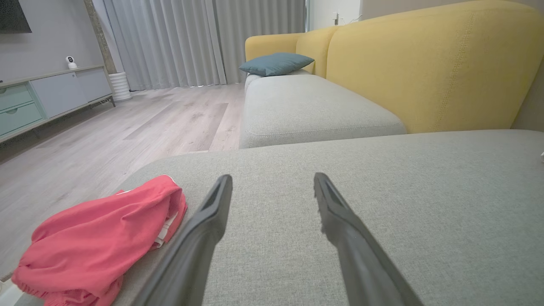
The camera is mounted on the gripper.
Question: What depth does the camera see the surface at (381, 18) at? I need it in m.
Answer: Somewhere near 0.93 m.

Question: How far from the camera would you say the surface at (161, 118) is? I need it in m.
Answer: 1.99 m, roughly.

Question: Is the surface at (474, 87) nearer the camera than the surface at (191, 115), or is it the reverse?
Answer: The surface at (474, 87) is closer to the camera.

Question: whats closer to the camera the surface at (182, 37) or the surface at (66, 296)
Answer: The surface at (66, 296) is nearer the lens.

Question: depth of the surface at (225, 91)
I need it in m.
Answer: 3.01 m or so.

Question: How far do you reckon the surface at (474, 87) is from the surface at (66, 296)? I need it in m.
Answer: They're about 0.91 m apart.

